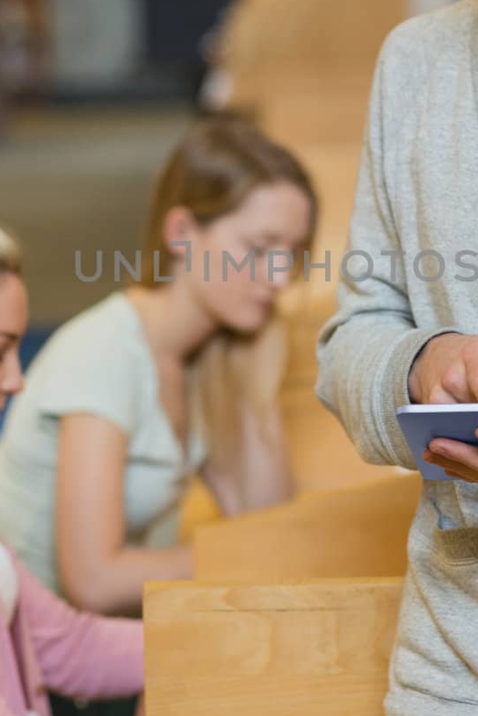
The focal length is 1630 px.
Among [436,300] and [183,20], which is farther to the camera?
[183,20]

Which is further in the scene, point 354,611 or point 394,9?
point 394,9

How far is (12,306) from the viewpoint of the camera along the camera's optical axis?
63.9 inches

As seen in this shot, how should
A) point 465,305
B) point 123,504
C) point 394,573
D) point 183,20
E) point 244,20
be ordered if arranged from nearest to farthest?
point 465,305 < point 394,573 < point 123,504 < point 244,20 < point 183,20

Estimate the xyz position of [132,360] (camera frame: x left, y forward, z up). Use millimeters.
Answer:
(140, 2154, -3)

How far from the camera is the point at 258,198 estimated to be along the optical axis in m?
2.17

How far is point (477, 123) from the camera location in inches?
47.9

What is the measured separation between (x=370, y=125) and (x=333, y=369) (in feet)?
0.67

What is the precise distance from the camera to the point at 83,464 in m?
2.05

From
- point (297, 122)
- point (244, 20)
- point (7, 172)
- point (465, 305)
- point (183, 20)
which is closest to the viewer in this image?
point (465, 305)

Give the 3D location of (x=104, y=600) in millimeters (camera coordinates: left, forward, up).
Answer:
(166, 2043, -299)

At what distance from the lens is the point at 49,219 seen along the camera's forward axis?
6.79 m

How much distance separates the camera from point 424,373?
1131 mm

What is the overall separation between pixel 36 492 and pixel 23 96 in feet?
42.0

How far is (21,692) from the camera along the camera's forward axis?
65.1 inches

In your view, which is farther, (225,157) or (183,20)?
(183,20)

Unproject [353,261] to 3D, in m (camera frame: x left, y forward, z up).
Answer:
(-0.09, 1.32, 0.08)

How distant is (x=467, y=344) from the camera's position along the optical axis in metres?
1.08

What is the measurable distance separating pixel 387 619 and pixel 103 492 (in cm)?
71

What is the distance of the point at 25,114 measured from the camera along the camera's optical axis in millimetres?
13554

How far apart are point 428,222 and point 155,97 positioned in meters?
13.4

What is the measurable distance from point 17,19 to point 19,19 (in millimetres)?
88

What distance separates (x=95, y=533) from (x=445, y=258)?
3.02 ft
